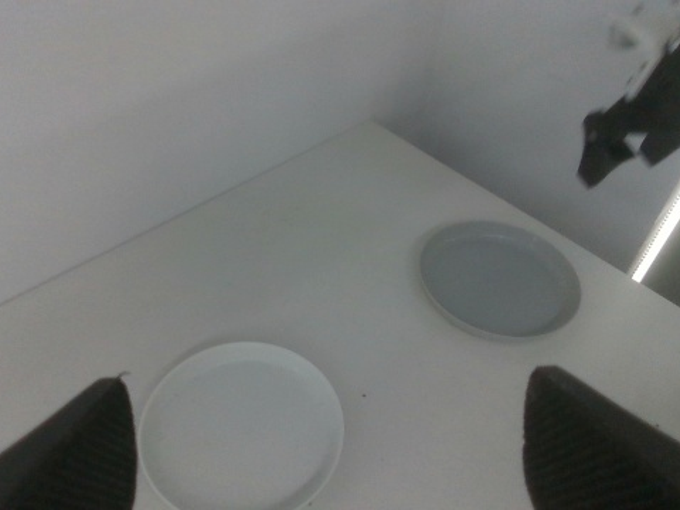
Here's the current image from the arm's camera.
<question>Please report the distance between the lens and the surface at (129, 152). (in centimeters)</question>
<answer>70.2 centimeters.</answer>
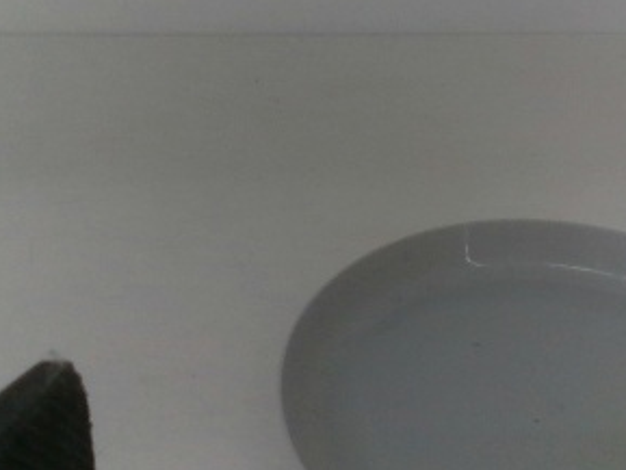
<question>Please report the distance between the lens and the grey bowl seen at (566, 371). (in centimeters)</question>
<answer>35.9 centimeters.</answer>
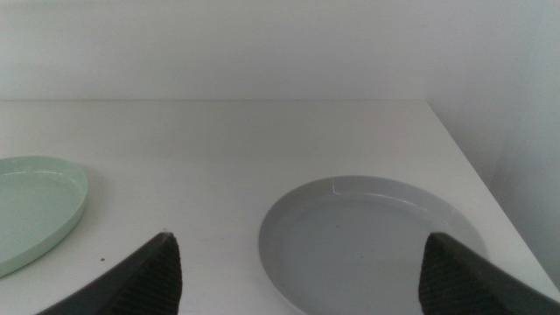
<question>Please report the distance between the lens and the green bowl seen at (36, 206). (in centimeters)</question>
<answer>39.3 centimeters.</answer>
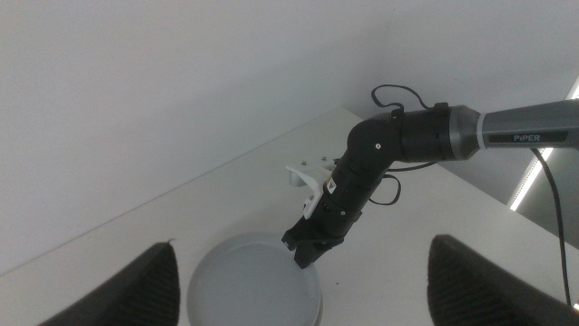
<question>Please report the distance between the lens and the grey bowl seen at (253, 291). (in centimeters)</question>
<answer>61.9 centimeters.</answer>
